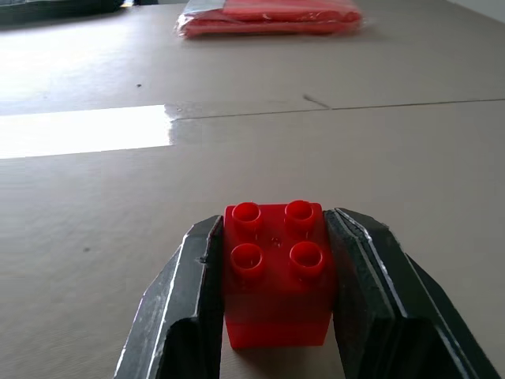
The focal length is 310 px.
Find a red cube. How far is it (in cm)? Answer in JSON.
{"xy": [275, 272], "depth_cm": 7.8}
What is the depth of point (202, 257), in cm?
6.9
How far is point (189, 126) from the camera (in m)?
0.208
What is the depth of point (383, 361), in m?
0.062
